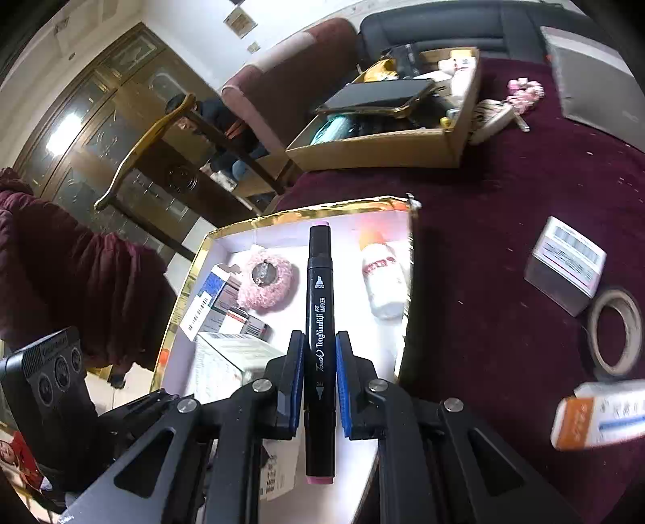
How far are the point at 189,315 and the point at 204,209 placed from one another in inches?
23.17

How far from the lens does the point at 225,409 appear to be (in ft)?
0.24

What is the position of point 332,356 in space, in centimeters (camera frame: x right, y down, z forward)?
(0.6, 3.8, 11.2)

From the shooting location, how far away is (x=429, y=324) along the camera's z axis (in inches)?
5.98

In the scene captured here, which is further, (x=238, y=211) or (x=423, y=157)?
(x=238, y=211)

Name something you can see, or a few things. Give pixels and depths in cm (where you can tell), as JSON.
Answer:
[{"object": "small barcode box", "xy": [564, 262]}, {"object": "black art marker", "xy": [320, 322], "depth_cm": 12.0}, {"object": "dark red cloth", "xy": [503, 241], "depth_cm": 14.5}, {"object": "orange-white tube box", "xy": [600, 415]}, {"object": "tape roll", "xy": [616, 330]}]

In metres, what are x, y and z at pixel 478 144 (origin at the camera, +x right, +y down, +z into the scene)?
(0.163, -0.133, 0.191)

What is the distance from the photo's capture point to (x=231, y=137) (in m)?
1.19

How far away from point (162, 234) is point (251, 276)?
61.4 centimetres

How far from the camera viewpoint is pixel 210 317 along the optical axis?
21.5 cm

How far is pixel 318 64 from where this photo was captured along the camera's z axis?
3.276ft

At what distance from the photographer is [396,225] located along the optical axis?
17.6 cm

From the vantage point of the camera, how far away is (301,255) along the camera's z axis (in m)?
0.23

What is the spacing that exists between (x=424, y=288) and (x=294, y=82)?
50.60 inches

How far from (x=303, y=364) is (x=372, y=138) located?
0.18 m

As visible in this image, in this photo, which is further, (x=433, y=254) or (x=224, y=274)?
(x=224, y=274)

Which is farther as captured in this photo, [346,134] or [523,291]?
[346,134]

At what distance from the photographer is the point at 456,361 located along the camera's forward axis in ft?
0.43
